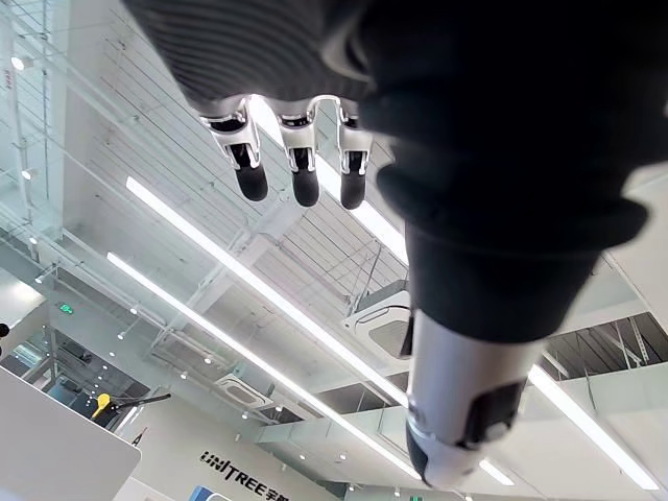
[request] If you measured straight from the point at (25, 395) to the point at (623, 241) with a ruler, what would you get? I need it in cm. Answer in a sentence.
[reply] The point at (623, 241) lies at a distance from the point at (25, 395) of about 115.0 cm.
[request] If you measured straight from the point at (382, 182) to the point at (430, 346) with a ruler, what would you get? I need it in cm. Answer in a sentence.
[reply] The point at (430, 346) lies at a distance from the point at (382, 182) of about 4.0 cm.
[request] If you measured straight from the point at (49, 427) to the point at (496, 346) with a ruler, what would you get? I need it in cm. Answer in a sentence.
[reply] The point at (496, 346) lies at a distance from the point at (49, 427) of about 111.4 cm.
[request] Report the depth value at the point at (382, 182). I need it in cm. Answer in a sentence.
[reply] The estimated depth of the point at (382, 182) from the camera is 6.0 cm.
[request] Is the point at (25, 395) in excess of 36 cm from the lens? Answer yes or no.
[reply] Yes.
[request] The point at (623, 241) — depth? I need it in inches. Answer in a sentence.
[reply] The z-distance from the camera to the point at (623, 241) is 2.0 in.
